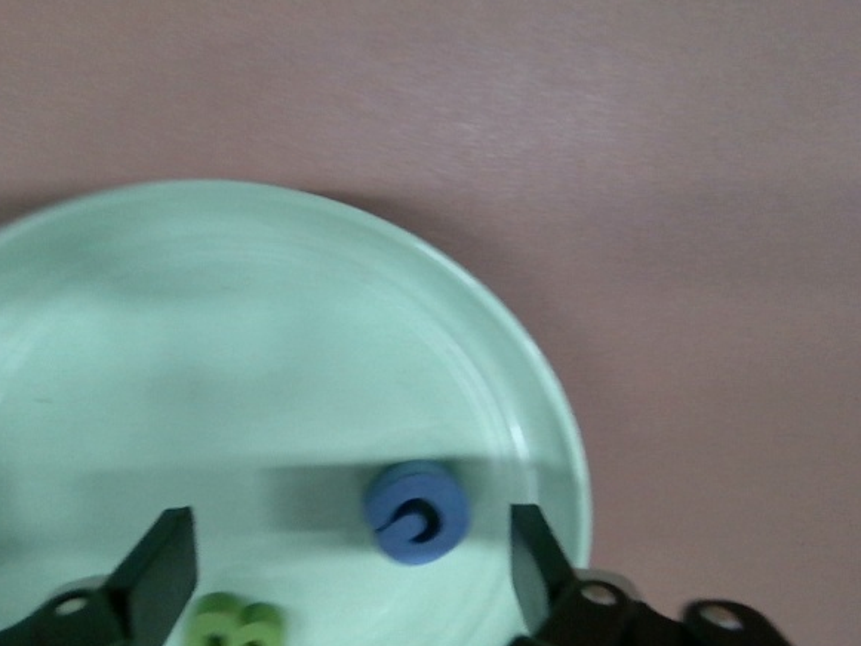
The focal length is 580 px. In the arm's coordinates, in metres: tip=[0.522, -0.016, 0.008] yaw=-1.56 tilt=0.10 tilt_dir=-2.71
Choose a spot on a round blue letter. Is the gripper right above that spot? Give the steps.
Round blue letter: pixel (415, 511)
Going straight down, the gripper lands at: (352, 501)
Error right in the image ≈ 0.018 m
Error up in the image ≈ -0.002 m
Image right, in the arm's axes = (cos(yaw), sin(yaw)) = (cos(-1.56), sin(-1.56)) = (0.011, -1.000)
Image up, in the arm's axes = (-sin(yaw), cos(yaw)) = (1.000, 0.011)
Move = error right × image right + error up × image up = 0.018 × (0.011, -1.000) + (-0.002) × (1.000, 0.011) = (-0.002, -0.018) m
New position = tip + move = (0.522, -0.016) + (-0.002, -0.018) = (0.520, -0.034) m
Distance to move = √((-0.002)² + (-0.018)²) = 0.018 m
Lined up (within 0.02 m)? 0.018 < 0.02, so yes
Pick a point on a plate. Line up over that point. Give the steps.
Plate: pixel (135, 338)
Going straight down, the gripper lands at: (352, 501)
Error right in the image ≈ -0.059 m
Error up in the image ≈ 0.052 m
Image right, in the arm's axes = (cos(yaw), sin(yaw)) = (cos(-1.56), sin(-1.56)) = (0.011, -1.000)
Image up, in the arm's axes = (-sin(yaw), cos(yaw)) = (1.000, 0.011)
Move = error right × image right + error up × image up = -0.059 × (0.011, -1.000) + 0.052 × (1.000, 0.011) = (0.051, 0.060) m
New position = tip + move = (0.522, -0.016) + (0.051, 0.060) = (0.573, 0.044) m
Distance to move = √(0.051² + 0.060²) = 0.079 m
Lined up to begin with (within 0.02 m)? 0.079 ≥ 0.02, so no
